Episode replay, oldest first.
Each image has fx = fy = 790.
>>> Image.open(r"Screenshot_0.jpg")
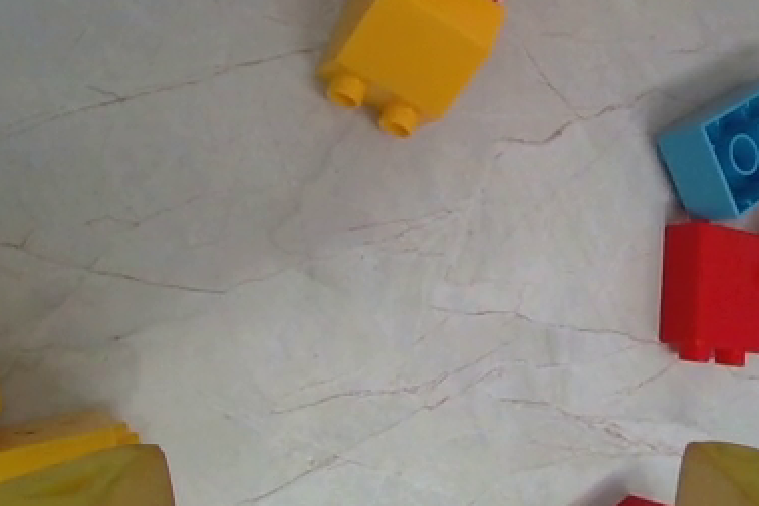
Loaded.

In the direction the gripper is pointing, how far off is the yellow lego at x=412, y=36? 12.0 centimetres.
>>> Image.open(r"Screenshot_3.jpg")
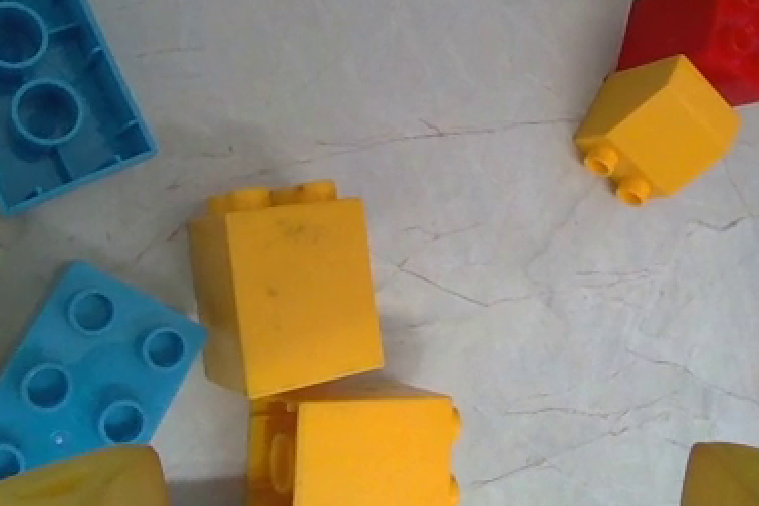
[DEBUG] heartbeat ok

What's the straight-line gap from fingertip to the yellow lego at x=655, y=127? 16.7 centimetres.
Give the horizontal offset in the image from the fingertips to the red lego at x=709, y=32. 8.6 centimetres to the right.
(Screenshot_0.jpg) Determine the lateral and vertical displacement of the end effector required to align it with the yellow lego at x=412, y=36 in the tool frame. 0.1 centimetres to the left, 2.2 centimetres up.
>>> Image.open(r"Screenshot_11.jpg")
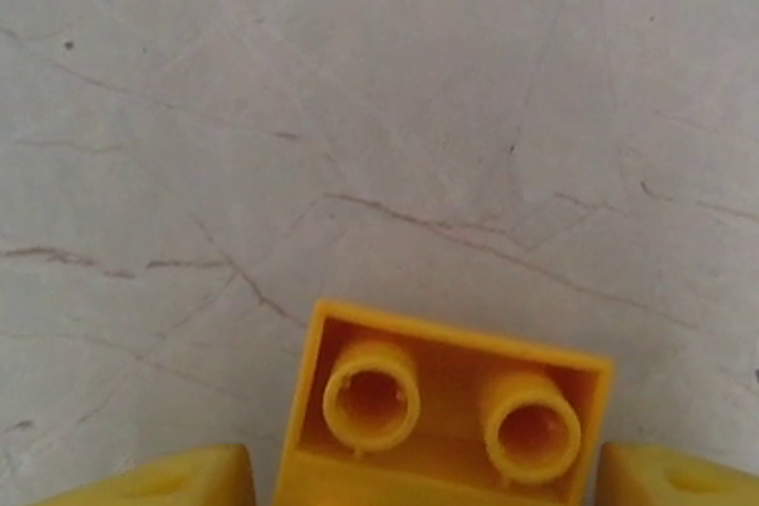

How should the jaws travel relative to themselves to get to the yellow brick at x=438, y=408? 0.2 centimetres to the right, 1.4 centimetres up, 0.2 centimetres back.
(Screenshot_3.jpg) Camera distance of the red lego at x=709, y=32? 23.1 centimetres.
